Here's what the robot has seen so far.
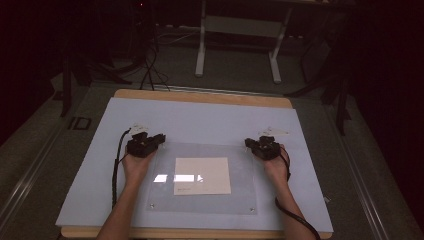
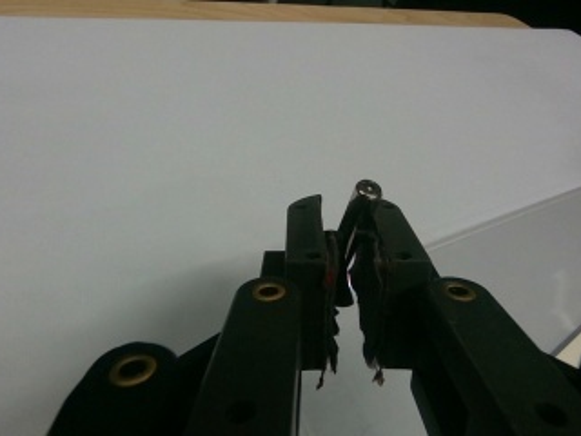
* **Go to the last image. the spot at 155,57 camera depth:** 8.9 in
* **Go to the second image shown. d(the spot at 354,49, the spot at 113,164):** 8.3 in
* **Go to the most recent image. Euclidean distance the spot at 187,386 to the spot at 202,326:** 2.7 in
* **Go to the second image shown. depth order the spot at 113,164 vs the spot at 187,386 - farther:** The spot at 113,164
